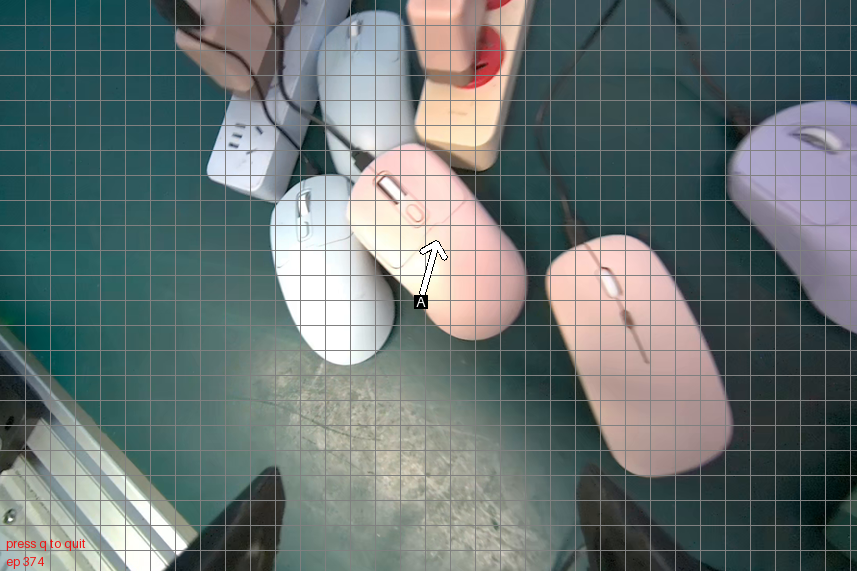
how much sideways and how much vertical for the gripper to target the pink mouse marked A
Right 0.7cm; up 3.2cm.

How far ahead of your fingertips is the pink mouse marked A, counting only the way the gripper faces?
11.0cm.

